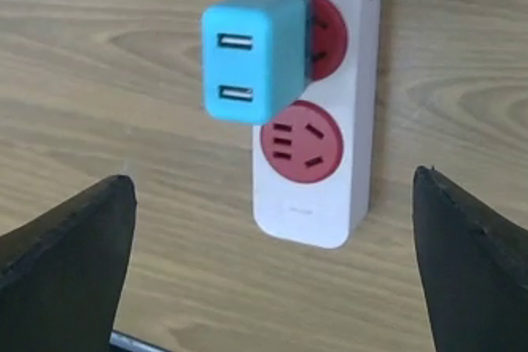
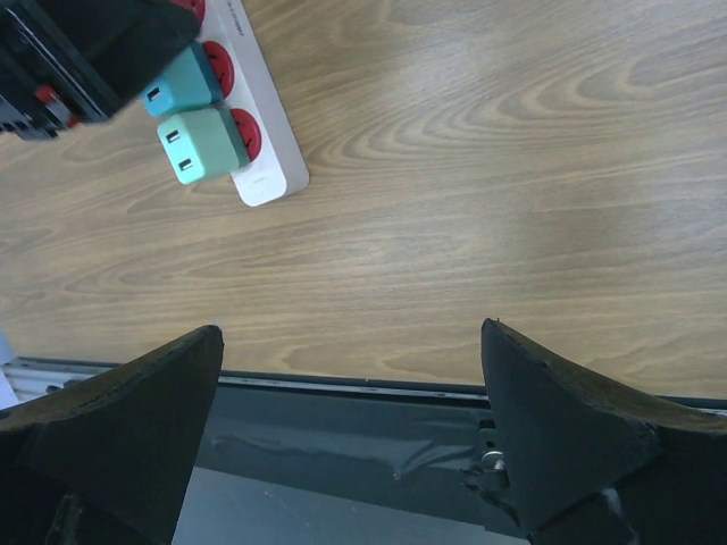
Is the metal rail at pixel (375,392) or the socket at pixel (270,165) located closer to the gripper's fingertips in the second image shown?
the socket
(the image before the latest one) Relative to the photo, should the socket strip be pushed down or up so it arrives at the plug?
up
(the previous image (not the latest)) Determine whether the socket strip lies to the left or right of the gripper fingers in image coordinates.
right
